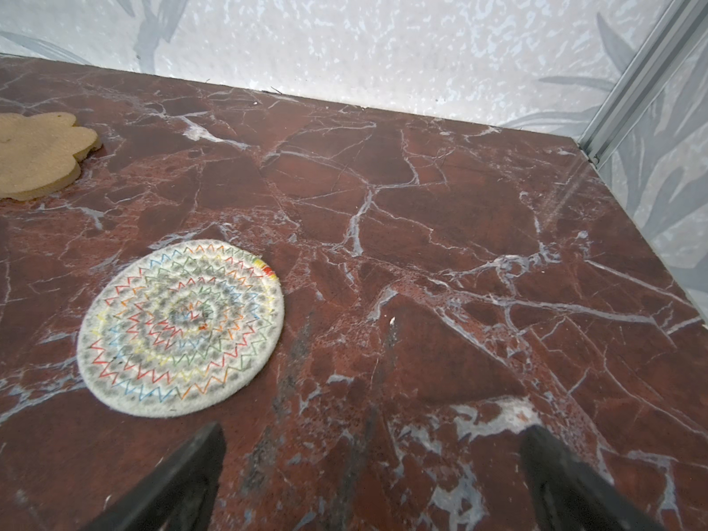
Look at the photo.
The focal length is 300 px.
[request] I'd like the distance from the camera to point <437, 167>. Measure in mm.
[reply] 307 millimeters.
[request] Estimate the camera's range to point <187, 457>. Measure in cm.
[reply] 7.9 centimeters.
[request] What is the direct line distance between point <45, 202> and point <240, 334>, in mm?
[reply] 188 millimeters.
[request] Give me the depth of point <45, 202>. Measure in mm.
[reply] 229 millimeters.
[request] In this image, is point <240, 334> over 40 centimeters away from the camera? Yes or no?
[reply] No.
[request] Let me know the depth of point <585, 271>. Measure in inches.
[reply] 9.4 inches.
